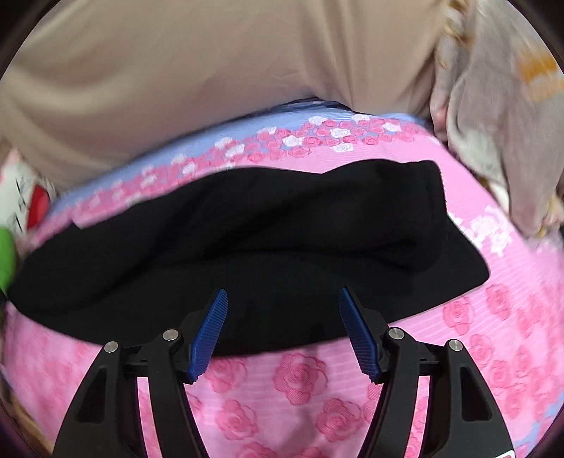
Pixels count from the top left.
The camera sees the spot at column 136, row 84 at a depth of 259 millimeters.
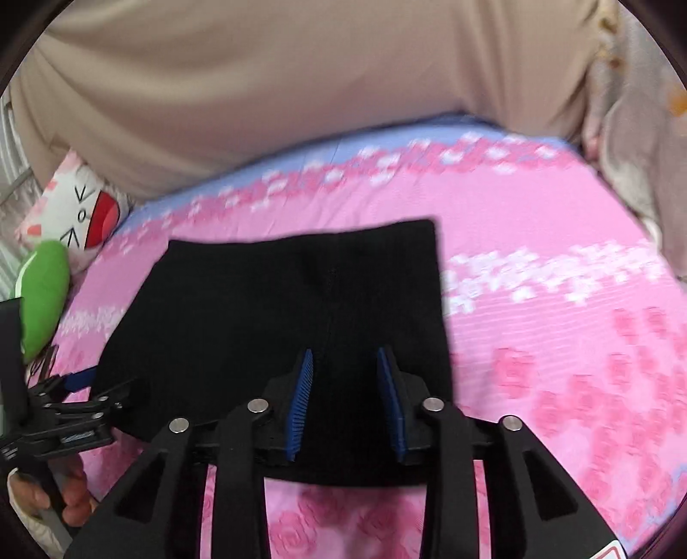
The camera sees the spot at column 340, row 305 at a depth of 182 millimeters.
